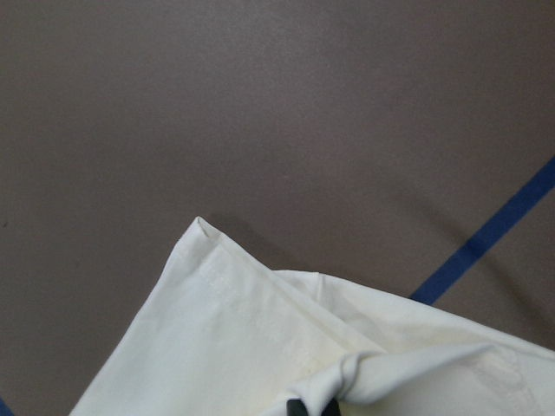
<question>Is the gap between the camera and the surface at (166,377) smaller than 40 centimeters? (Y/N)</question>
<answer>Y</answer>
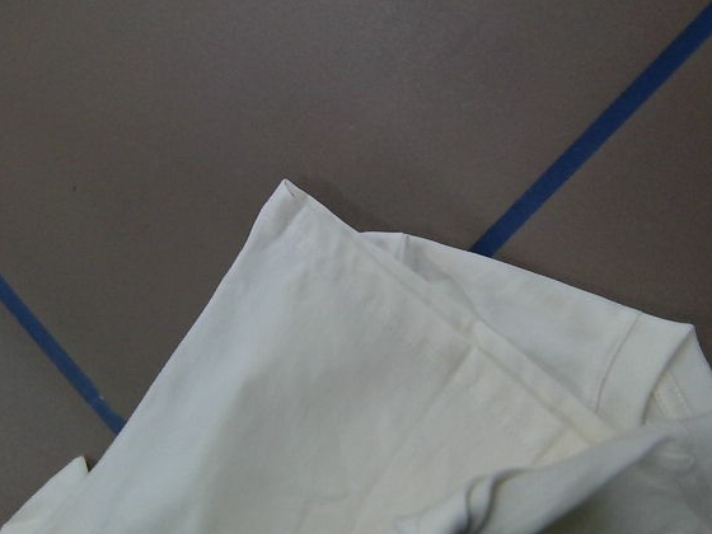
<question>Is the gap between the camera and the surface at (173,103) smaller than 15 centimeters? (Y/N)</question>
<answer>N</answer>
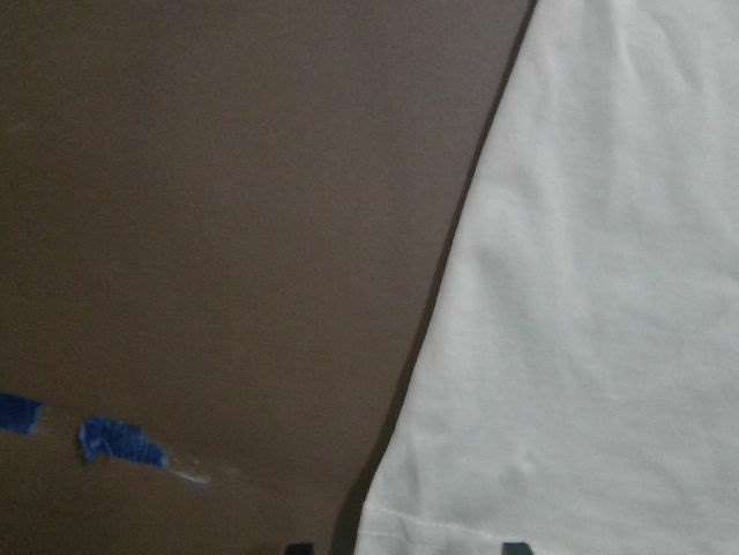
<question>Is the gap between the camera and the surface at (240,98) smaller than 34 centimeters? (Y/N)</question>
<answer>Y</answer>
